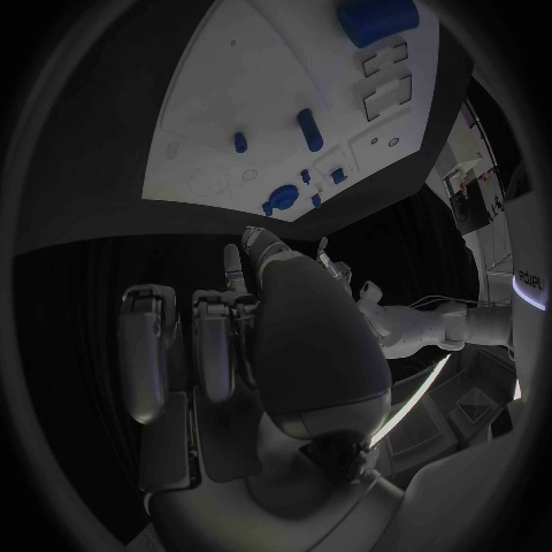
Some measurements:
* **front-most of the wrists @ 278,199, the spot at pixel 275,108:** spot at pixel 275,108
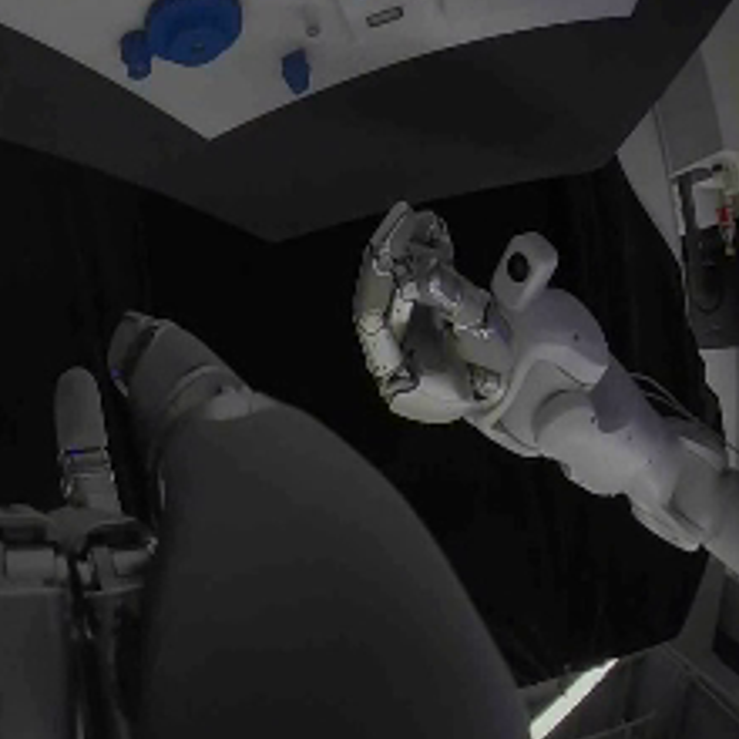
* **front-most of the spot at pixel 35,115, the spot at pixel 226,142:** spot at pixel 35,115
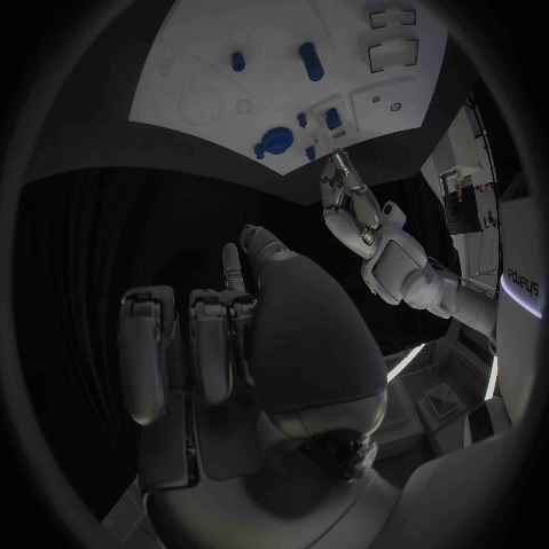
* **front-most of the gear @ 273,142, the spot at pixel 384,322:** gear @ 273,142
